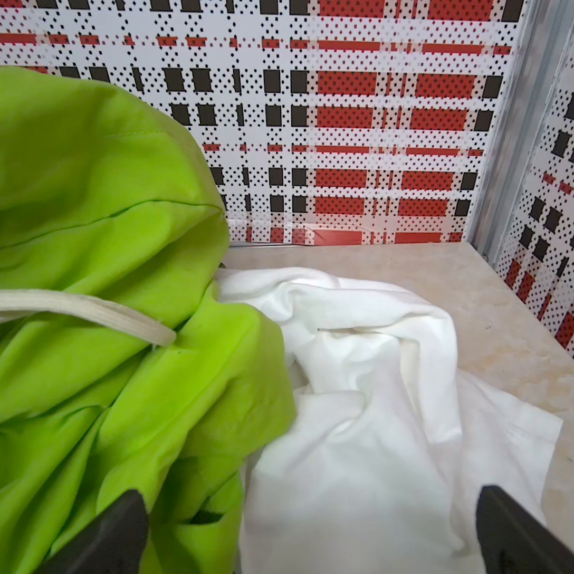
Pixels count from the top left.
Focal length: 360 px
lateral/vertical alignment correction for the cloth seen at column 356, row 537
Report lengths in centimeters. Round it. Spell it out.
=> two centimetres right and eight centimetres down
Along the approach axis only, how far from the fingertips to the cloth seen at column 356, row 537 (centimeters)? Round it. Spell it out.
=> five centimetres
